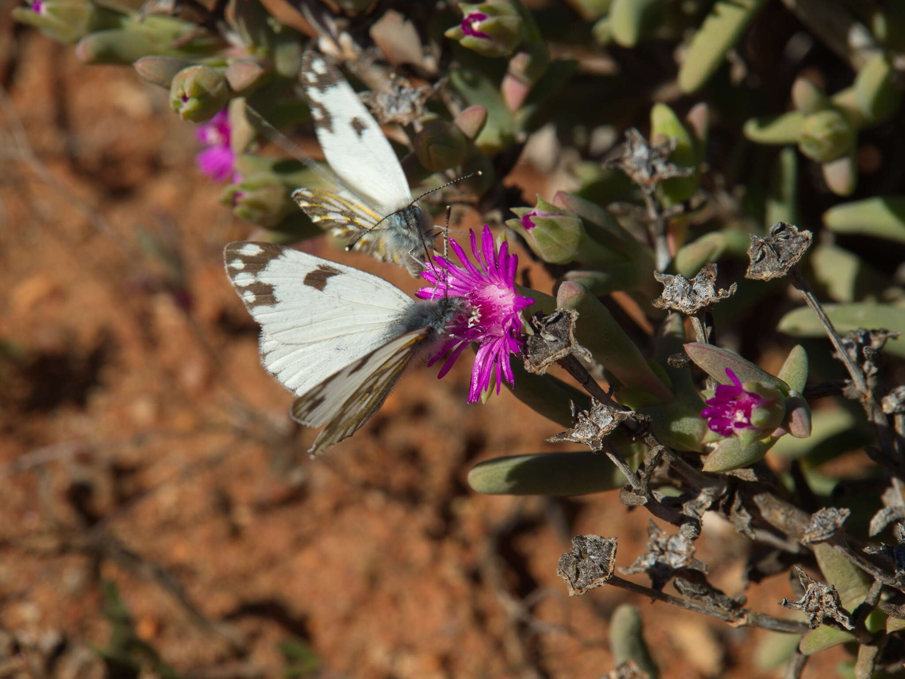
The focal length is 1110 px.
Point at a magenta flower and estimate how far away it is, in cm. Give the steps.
Position in the image: (479, 309)
Edge pixels: (472, 231), (479, 398)
Apparent span = √((479 - 472)² + (398 - 231)²) = 167 px
Real span ≈ 1.6 cm
Distance from the camera = focal length × real span / apparent span = 1110 × 1.6 / 167 = 10.6 cm
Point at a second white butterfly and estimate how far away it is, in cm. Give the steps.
Position in the image: (361, 175)
Edge pixels: (307, 51), (412, 274)
Apparent span = √((412 - 307)² + (274 - 51)²) = 246 px
Real span ≈ 2.7 cm
Distance from the camera = focal length × real span / apparent span = 1110 × 2.7 / 246 = 12.2 cm
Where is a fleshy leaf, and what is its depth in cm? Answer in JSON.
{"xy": [732, 362], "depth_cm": 9.7}
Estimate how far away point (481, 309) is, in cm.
10.9
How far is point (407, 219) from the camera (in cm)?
11.6
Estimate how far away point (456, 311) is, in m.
0.11
